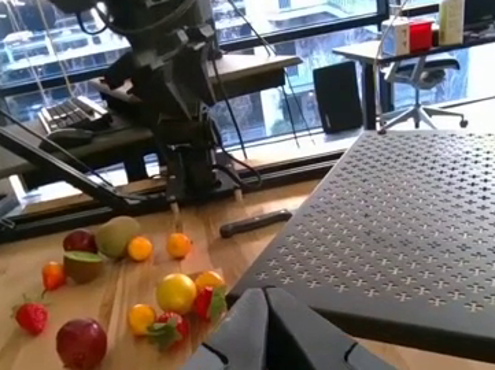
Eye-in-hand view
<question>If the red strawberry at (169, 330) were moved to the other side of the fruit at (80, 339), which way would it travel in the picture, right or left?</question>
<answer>left</answer>
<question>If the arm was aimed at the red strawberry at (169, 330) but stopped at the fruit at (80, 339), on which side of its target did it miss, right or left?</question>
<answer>left</answer>
